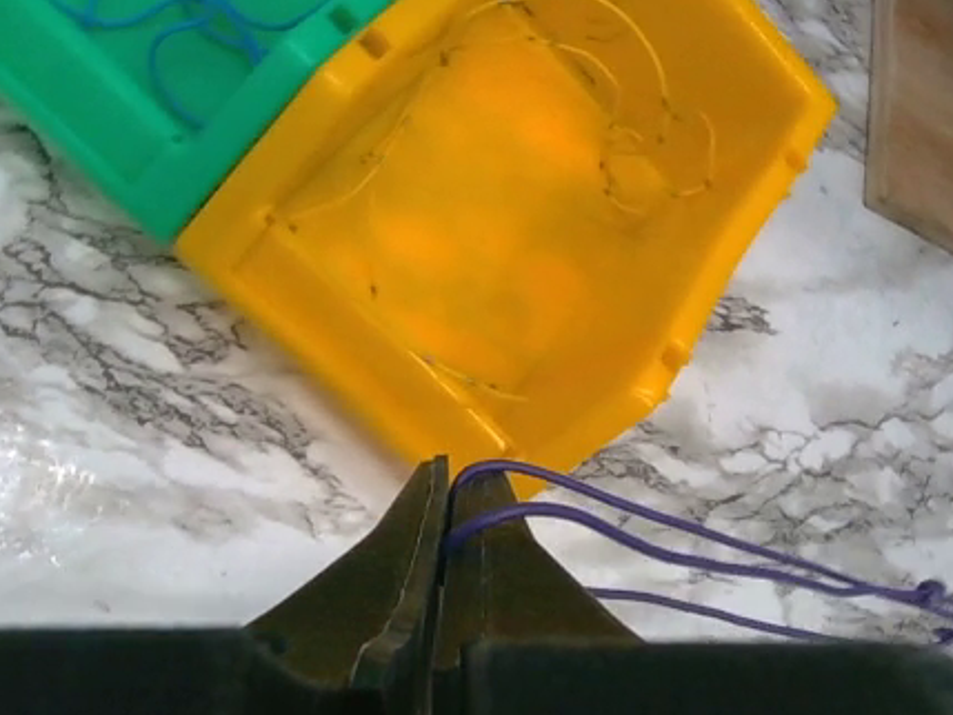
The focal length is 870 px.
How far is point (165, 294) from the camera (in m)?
0.255
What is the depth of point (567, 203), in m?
0.326
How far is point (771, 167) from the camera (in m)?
0.274
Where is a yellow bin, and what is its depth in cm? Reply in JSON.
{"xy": [500, 212], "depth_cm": 31.2}
